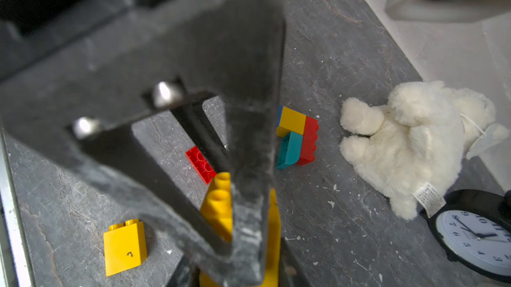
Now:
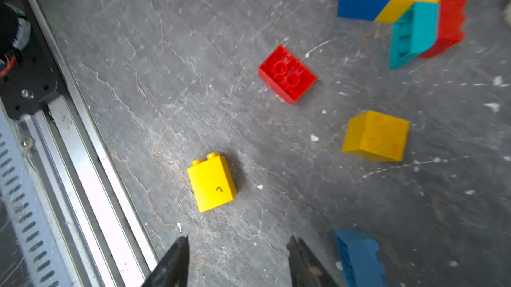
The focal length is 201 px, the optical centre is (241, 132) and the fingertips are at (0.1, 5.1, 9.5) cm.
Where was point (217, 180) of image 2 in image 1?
[130, 246]
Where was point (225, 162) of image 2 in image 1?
[142, 227]
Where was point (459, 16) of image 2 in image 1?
[312, 146]
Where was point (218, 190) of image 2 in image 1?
[128, 255]
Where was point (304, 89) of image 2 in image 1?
[214, 176]
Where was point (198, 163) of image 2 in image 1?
[115, 228]
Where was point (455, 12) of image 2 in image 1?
[310, 143]
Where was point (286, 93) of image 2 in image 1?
[202, 176]
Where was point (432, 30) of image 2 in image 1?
[297, 152]
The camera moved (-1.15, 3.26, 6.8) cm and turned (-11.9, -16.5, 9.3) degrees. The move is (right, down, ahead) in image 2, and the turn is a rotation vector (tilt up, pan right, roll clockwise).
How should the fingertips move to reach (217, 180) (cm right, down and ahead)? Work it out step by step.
Match in image 1: (130, 246)
Lens distortion: small, but non-square pixels can throw off triangulation
Depth by eye ≈ 17.1 cm
Right of the camera ≈ -2.1 cm
Down from the camera ≈ 3.9 cm
From the fingertips = (right, down, depth) - fingertips = (-2.1, 3.9, 17.1) - (0.1, 5.1, 9.5) = (-2.2, -1.2, 7.6) cm
Between the fingers? no
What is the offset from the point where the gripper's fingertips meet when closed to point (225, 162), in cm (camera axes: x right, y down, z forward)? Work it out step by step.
Match in image 1: (142, 227)
Lens distortion: small, but non-square pixels can throw off triangulation
Depth by eye ≈ 19.1 cm
Right of the camera ≈ -1.6 cm
Down from the camera ≈ 2.7 cm
From the fingertips = (right, down, depth) - fingertips = (-1.6, 2.7, 19.1) - (0.1, 5.1, 9.5) = (-1.7, -2.4, 9.6) cm
Between the fingers? no
